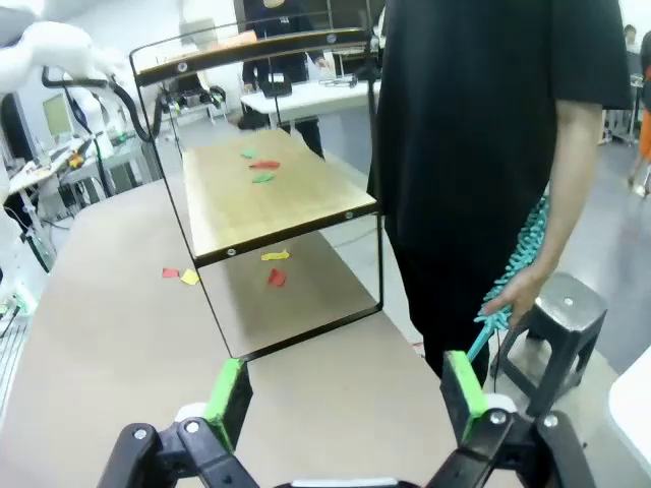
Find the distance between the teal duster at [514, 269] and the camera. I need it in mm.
560 millimetres
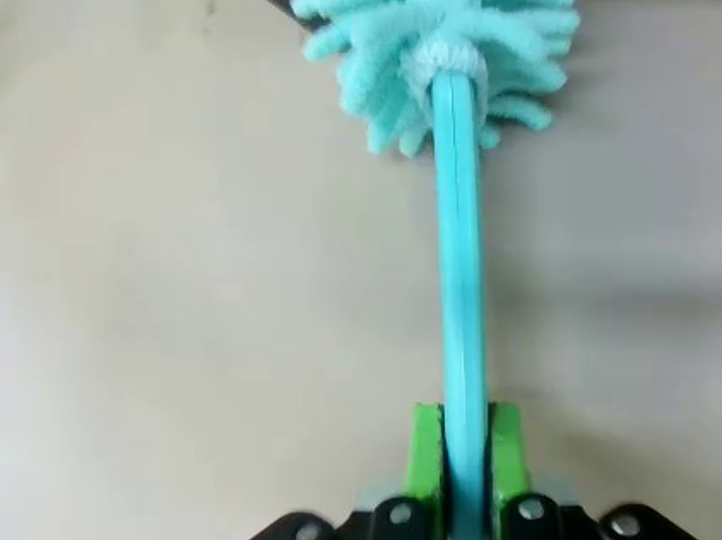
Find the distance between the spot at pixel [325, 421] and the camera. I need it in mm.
224 millimetres
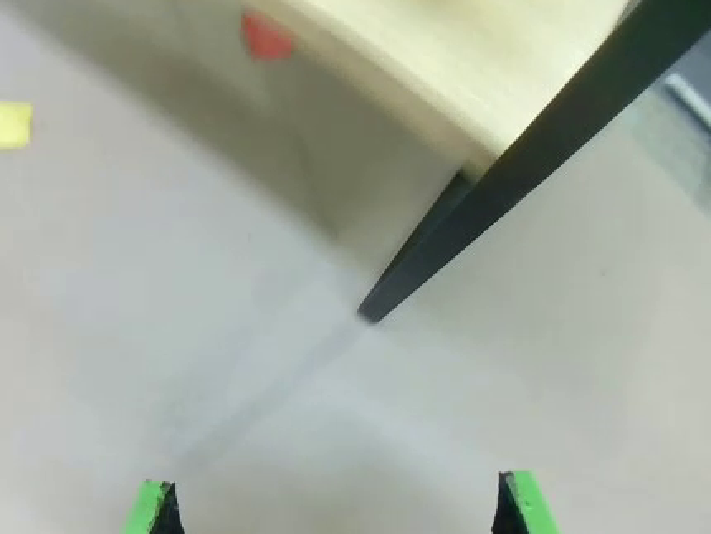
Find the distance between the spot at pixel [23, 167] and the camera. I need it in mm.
283 millimetres
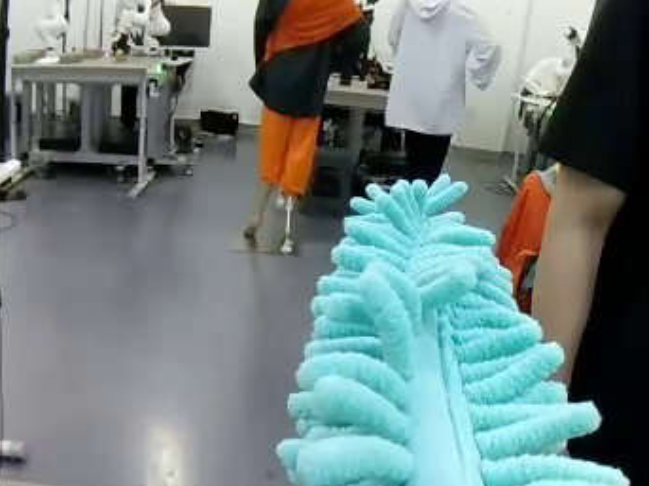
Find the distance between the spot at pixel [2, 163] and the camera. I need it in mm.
1642 millimetres
